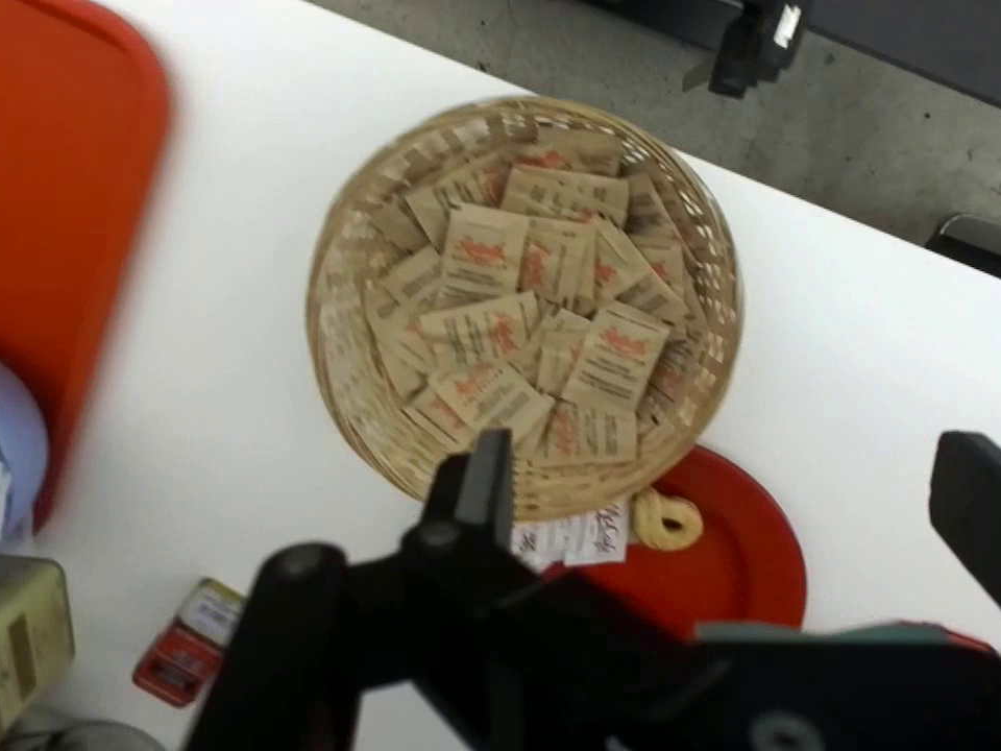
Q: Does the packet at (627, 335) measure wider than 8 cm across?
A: no
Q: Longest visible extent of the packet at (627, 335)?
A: 6.1 cm
